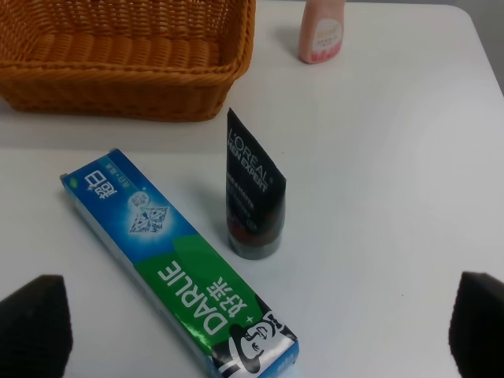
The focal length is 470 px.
left or right the orange wicker basket at x=119, y=94: Left
TCP to the orange wicker basket at x=119, y=94 along tool axis: 14 in
